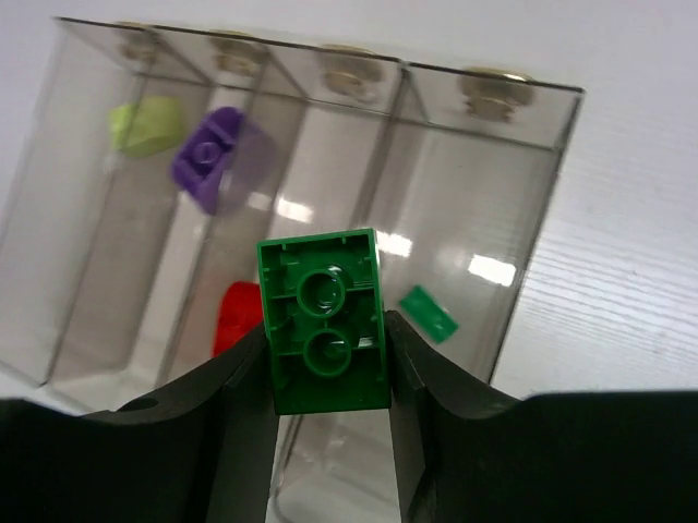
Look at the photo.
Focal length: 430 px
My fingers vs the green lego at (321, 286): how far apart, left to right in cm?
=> 0.3 cm left.
